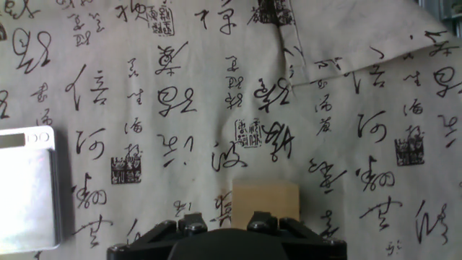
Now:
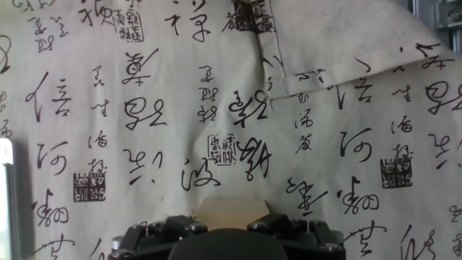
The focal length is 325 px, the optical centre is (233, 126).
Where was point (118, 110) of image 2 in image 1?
[152, 98]
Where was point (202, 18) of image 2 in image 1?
[229, 12]
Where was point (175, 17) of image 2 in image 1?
[204, 12]
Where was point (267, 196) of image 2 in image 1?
[291, 176]
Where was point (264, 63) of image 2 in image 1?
[285, 52]
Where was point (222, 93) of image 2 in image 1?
[247, 81]
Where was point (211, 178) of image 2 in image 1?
[239, 159]
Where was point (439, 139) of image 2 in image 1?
[447, 119]
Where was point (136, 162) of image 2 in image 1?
[169, 146]
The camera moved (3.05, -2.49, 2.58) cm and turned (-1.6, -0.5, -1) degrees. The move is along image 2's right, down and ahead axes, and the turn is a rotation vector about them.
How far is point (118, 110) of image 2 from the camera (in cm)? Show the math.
In image 1: (152, 98)
Lens distortion: small
Without the rotation = (152, 98) rotated by (1.6, 0.5, 1) degrees = (155, 88)
Disparity in x = 155 - 118 = 37 px
Pixels from centre = 155 - 233 = -78 px
Depth = (focal length × move right - pixels from centre × move ahead) / disparity = (325 × 3.05 - (-78) × 2.58) / 37 = (991.25 - (-201.24)) / 37 = 1192.49 / 37 = 32.2 cm
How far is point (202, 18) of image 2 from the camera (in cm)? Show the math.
In image 1: (229, 12)
Lens distortion: small
Without the rotation = (229, 12) rotated by (1.6, 0.5, 1) degrees = (234, 2)
Disparity in x = 234 - 202 = 32 px
Pixels from centre = 234 - 233 = 1 px
Depth = (focal length × move right - pixels from centre × move ahead) / disparity = (325 × 3.05 - 1 × 2.58) / 32 = (991.25 - 2.58) / 32 = 988.67 / 32 = 30.9 cm
